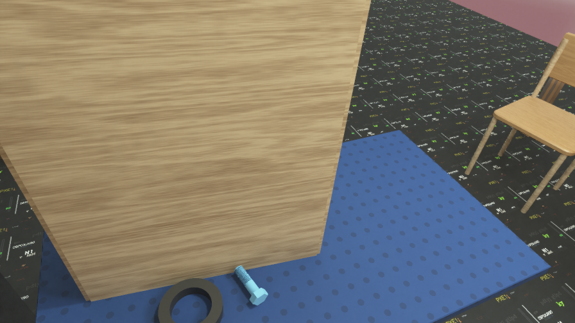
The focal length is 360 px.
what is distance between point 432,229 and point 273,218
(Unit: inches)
17.0
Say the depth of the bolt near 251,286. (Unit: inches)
27.5
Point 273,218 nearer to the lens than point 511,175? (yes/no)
Yes.
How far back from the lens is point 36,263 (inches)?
64.1
